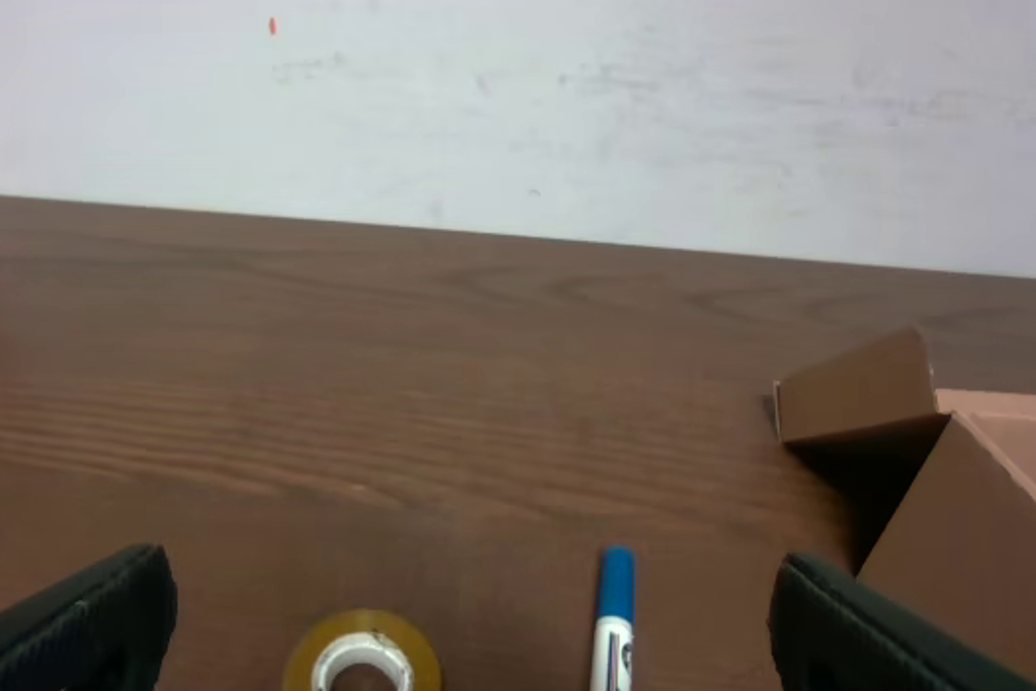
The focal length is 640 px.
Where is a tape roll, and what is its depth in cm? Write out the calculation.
Location: (354, 638)
Opposite edges: (289, 660), (437, 660)
Size in pixels = 437 − 289 = 148 px
True size ≈ 5.4 cm
Distance from the camera = focal length × true size ÷ size in pixels = 640 × 5.4 ÷ 148 = 23.4 cm
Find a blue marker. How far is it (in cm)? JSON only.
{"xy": [612, 630], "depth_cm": 24.9}
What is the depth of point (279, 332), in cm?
44.7
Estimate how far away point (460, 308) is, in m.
0.485
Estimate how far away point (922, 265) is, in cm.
57.7
